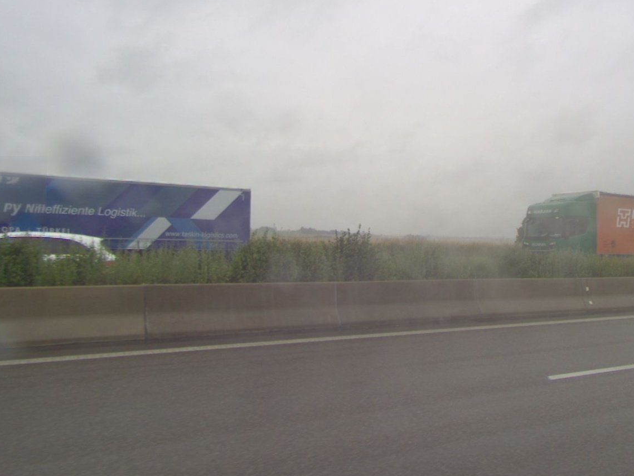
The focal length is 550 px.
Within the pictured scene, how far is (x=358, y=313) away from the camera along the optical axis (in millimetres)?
10784

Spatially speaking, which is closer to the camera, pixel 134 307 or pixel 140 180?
pixel 134 307

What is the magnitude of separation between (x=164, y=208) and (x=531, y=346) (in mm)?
19247

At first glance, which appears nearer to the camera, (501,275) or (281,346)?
(281,346)

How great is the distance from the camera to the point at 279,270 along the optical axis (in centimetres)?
1074

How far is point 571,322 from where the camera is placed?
426 inches

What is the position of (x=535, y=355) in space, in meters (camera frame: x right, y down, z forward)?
(3.03, 1.56, 7.41)

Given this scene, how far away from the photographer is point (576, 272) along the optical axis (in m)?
14.2

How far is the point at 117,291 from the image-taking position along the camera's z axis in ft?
29.6

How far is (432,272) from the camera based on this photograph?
1229 cm

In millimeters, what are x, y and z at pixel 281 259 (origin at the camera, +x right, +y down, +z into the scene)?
(-691, 414, 10881)

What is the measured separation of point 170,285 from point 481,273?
7312 millimetres

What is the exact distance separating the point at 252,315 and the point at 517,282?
658 cm

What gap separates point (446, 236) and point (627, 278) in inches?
1115

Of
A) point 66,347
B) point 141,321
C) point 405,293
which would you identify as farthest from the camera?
point 405,293

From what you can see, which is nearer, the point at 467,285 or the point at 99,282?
the point at 99,282

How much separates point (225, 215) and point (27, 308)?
56.2 feet

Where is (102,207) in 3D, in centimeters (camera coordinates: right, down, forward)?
(-877, -120, 2332)

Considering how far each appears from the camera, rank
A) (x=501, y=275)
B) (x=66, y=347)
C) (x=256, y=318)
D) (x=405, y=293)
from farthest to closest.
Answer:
(x=501, y=275) → (x=405, y=293) → (x=256, y=318) → (x=66, y=347)

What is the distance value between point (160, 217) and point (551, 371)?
20482 millimetres

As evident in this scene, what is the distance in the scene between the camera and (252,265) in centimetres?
1063

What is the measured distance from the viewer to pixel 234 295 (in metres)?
9.83

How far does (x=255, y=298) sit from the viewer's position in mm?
10030
